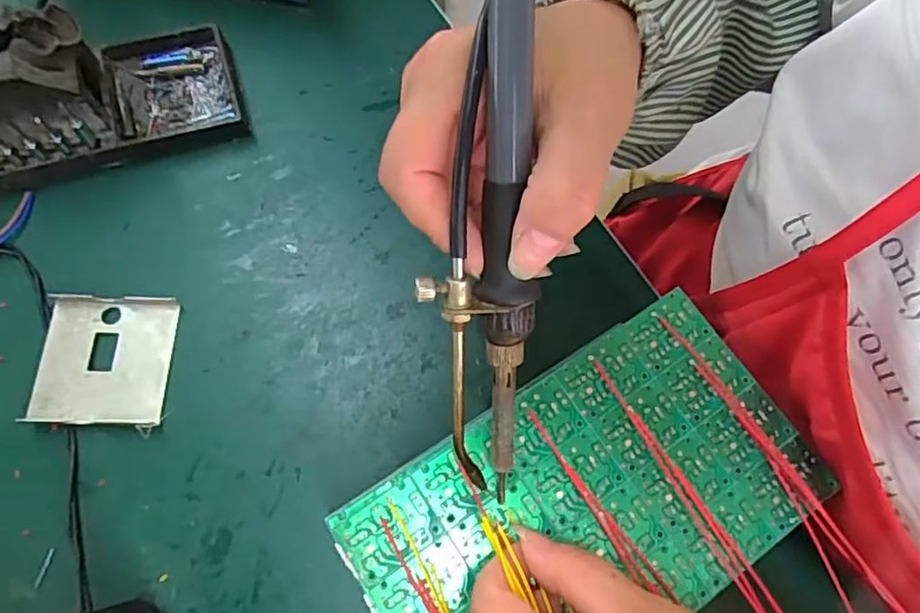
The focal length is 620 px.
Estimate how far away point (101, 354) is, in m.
0.32
